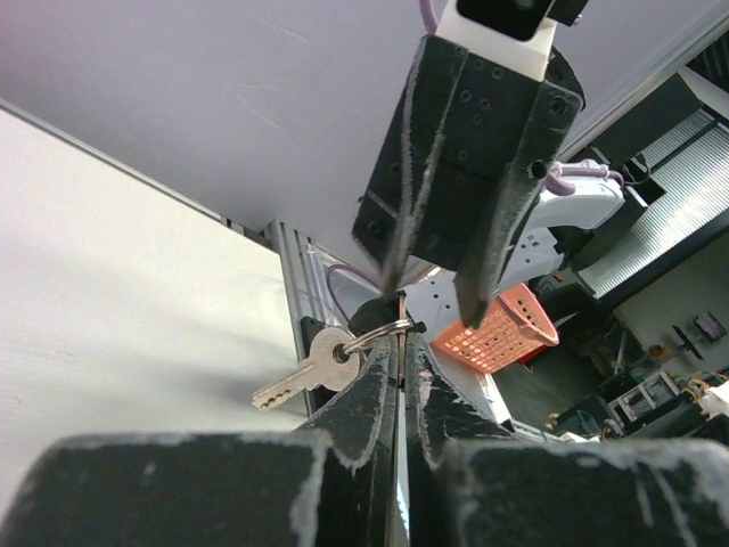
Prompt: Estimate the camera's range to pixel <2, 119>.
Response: ~0.533 m.

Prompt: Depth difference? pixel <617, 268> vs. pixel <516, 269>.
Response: ~3.118 m.

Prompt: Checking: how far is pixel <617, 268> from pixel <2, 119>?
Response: ~3.920 m.

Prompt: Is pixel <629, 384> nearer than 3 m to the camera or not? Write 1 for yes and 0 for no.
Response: 0

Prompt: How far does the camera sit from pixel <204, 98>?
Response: ~0.666 m.

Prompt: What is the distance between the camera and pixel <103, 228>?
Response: ~0.534 m.

